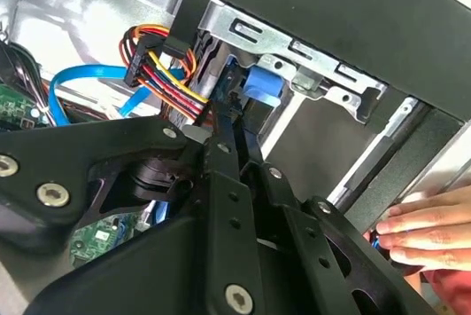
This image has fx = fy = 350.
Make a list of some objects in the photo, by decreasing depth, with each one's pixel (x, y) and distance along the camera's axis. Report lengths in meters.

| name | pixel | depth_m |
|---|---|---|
| green circuit board | [88, 243] | 0.389 |
| black cable bundle | [27, 67] | 0.228 |
| multicolored power cable | [158, 78] | 0.154 |

